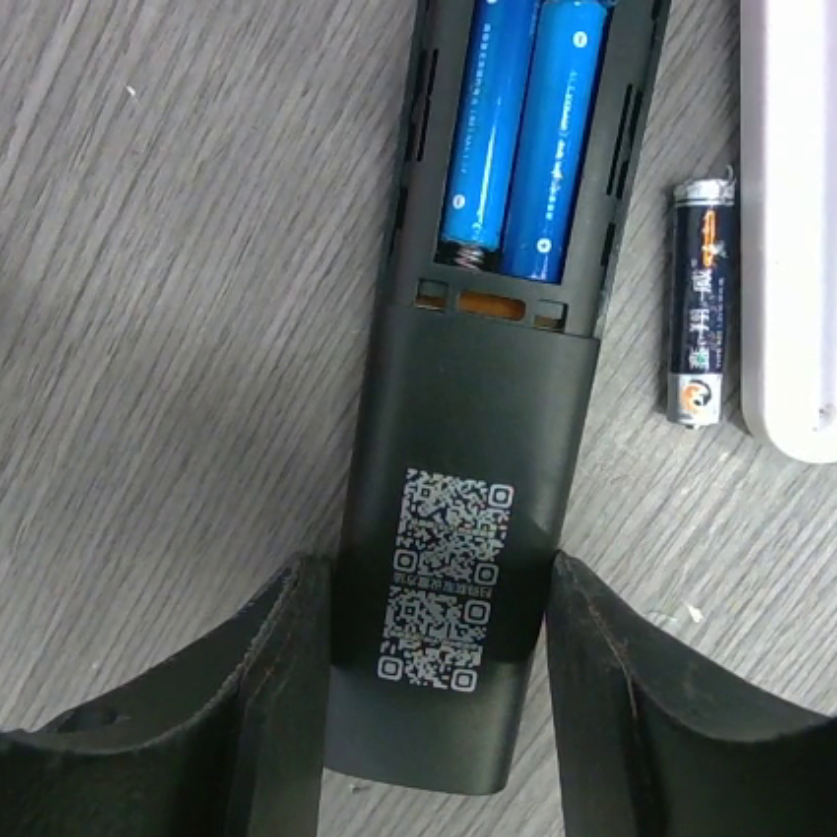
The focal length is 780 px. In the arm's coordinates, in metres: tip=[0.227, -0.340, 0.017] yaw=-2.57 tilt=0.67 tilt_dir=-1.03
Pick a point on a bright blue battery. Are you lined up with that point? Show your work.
Bright blue battery: at (568, 34)
Going straight down, the gripper lands at: (441, 571)
Error right in the image ≈ 0.020 m
Error up in the image ≈ 0.092 m
Image right, in the arm's axes = (cos(yaw), sin(yaw)) = (cos(-2.57), sin(-2.57)) = (-0.841, -0.541)
Image up, in the arm's axes = (-sin(yaw), cos(yaw)) = (0.541, -0.841)
Move = error right × image right + error up × image up = 0.020 × (-0.841, -0.541) + 0.092 × (0.541, -0.841) = (0.033, -0.088) m
New position = tip + move = (0.227, -0.340) + (0.033, -0.088) = (0.260, -0.428) m
Length of the move = √(0.033² + (-0.088)²) = 0.094 m
Lined up (within 0.02 m)? 0.094 ≥ 0.02, so no
